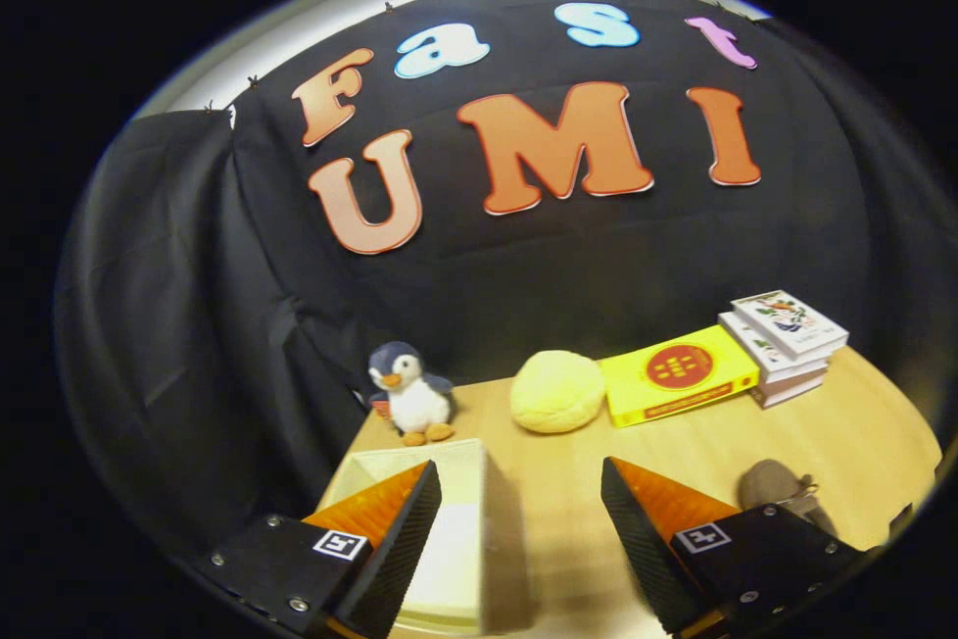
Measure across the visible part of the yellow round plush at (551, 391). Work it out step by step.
Real size: about 15.4 cm
Edge pixels: (510, 391), (604, 391)
Size in pixels = 604 - 510 = 94 px
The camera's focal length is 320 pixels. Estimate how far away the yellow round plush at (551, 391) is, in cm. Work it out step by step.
Depth = focal length * real size / size in pixels = 320 * 15.4 / 94 = 52.4 cm
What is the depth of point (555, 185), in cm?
59.1
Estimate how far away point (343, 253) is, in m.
0.736
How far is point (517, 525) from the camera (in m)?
0.343
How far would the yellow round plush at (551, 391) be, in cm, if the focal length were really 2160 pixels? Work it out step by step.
Depth = focal length * real size / size in pixels = 2160 * 15.4 / 94 = 353.9 cm
